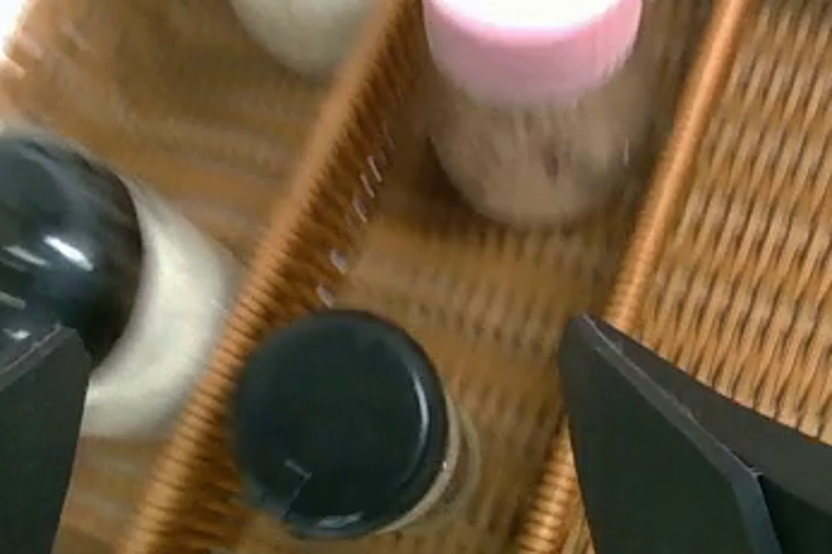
The black-capped bottle at (344, 418) appears at a camera distance of 179 millimetres.
The width of the black-capped bottle at (344, 418) is 42 millimetres.
The wicker tray at (715, 77) lies at roughly 236 millimetres from the camera.
